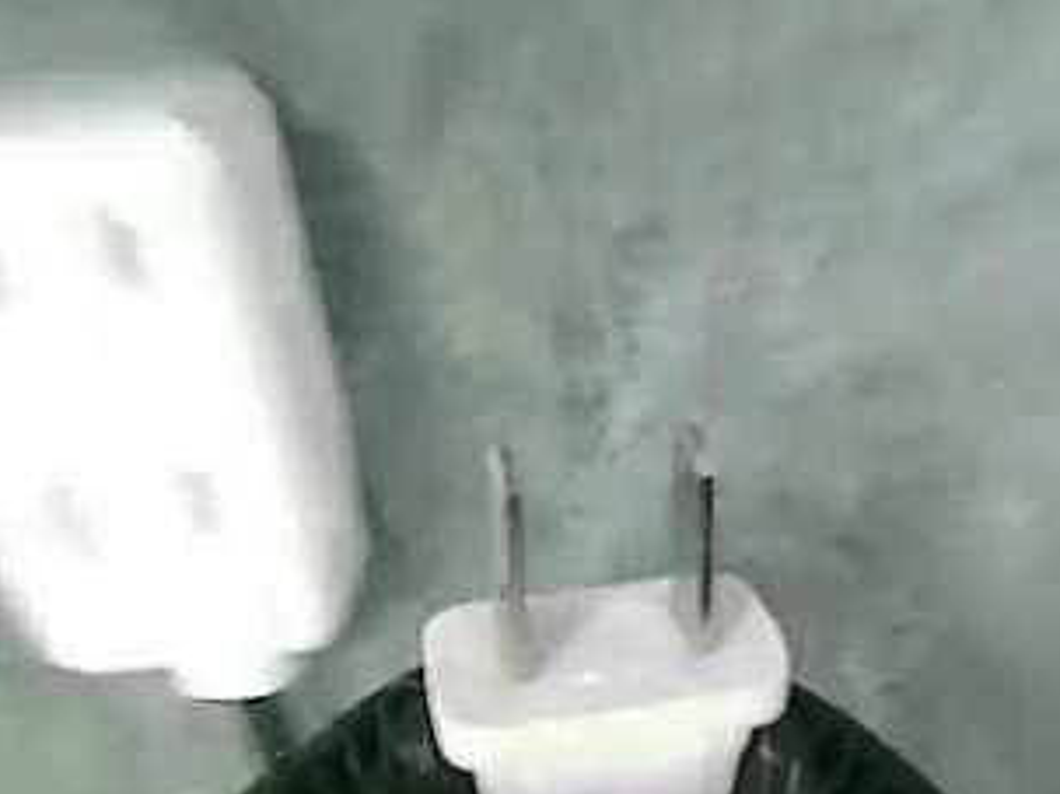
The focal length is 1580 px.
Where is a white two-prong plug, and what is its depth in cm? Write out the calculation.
Location: (603, 715)
Edges: (480, 791), (789, 668)
Apparent span = √((789 − 480)² + (791 − 668)²) = 333 px
Actual span ≈ 2.5 cm
Depth = focal length × actual span ÷ apparent span = 1580 × 2.5 ÷ 333 = 11.9 cm
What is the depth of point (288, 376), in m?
0.15
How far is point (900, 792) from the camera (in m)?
0.11
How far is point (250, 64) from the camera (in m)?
0.15
